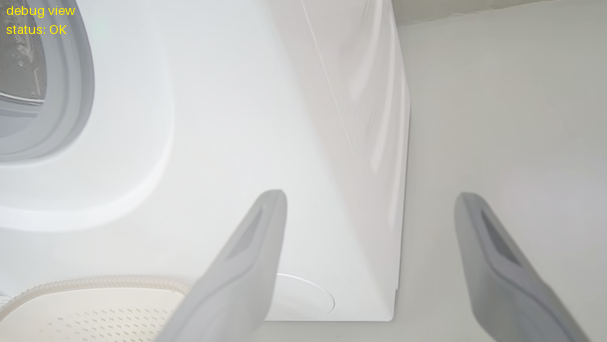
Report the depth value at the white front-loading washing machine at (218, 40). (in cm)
25.1 cm.

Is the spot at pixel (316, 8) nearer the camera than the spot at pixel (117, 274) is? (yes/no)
Yes.

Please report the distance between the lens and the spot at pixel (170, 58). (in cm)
26.9 cm.

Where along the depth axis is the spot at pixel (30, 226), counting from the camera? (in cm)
46.7 cm.

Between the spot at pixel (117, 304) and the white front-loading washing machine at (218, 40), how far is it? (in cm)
38.3 cm.

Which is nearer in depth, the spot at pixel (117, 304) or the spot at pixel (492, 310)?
The spot at pixel (492, 310).

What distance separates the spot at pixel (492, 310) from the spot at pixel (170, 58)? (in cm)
24.1 cm.

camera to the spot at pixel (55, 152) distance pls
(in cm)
40.0 cm.

